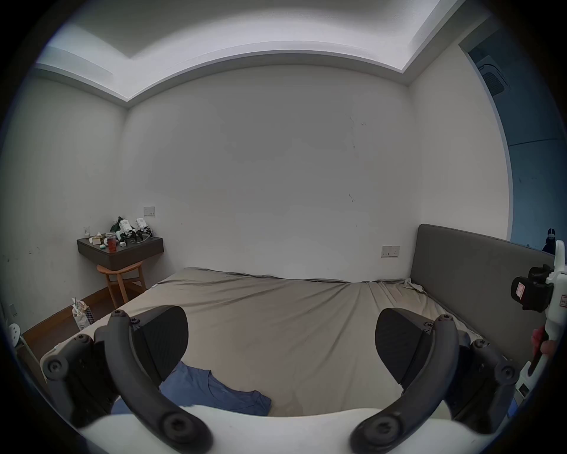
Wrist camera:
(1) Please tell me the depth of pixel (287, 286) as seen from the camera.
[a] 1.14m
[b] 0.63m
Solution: [a]
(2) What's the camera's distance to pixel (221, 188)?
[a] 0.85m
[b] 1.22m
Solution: [b]
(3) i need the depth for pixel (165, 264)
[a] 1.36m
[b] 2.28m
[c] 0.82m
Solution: [a]
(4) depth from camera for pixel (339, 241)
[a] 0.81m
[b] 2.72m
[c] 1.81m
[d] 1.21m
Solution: [d]
